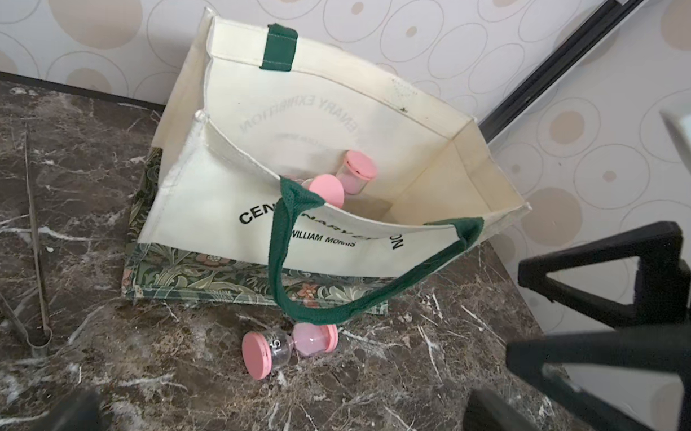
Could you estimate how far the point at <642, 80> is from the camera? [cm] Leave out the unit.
70.4
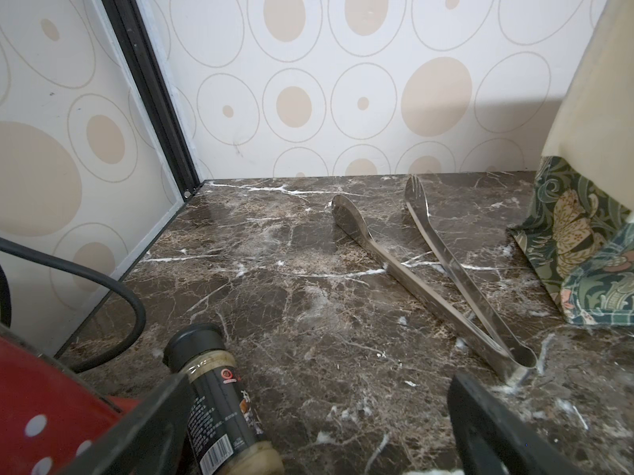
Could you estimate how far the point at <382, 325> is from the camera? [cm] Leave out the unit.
22.7
